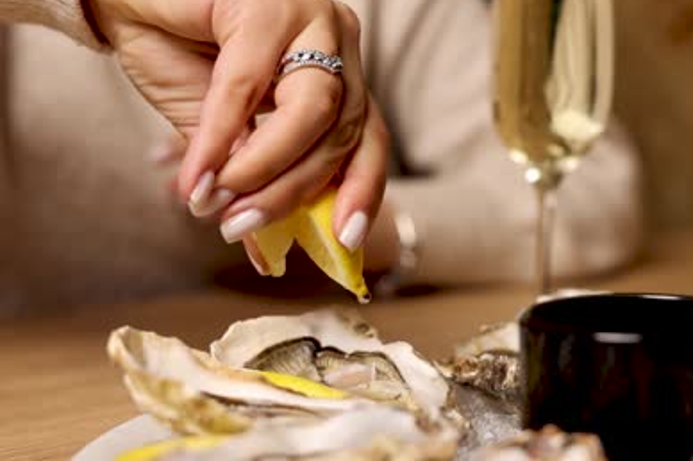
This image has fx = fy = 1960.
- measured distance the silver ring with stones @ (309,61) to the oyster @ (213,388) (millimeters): 143
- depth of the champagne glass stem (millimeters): 941
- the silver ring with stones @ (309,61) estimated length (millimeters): 20
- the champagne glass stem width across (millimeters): 7
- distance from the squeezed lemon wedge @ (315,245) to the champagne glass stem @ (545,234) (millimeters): 335
